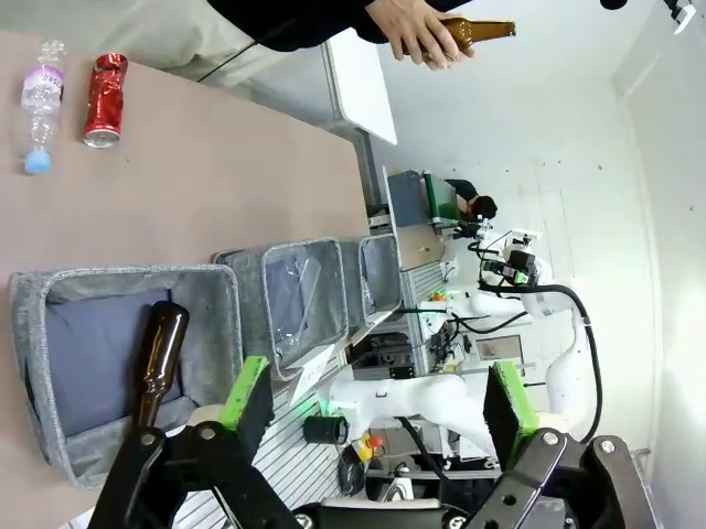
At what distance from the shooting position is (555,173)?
344.4cm

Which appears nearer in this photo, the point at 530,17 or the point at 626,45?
the point at 530,17

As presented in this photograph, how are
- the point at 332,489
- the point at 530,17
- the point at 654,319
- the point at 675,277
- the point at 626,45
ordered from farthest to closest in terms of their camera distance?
the point at 654,319, the point at 675,277, the point at 626,45, the point at 530,17, the point at 332,489

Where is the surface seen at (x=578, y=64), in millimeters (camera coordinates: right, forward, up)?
(1906, 2684, 1739)

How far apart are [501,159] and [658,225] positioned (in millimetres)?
1664

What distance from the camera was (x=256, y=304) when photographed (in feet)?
2.001

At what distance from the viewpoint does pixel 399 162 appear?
410.0 cm

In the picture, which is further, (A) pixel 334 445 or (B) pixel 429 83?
(B) pixel 429 83

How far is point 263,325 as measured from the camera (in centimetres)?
61.3

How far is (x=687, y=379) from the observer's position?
2317 mm

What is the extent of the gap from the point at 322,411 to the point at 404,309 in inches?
44.66

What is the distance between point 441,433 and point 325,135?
1794 mm

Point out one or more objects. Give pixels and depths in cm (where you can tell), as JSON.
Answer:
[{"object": "BOTTLE basket", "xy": [220, 289], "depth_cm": 53.0}, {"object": "clear plastic bottle", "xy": [39, 99]}, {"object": "brown bottle", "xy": [474, 30]}]

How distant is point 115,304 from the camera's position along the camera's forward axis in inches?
17.87

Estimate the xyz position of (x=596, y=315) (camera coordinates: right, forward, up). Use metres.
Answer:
(2.398, 3.426, -0.448)

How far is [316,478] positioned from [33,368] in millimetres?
936

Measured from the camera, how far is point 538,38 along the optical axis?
89.72 inches

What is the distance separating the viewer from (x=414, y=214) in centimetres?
215.0
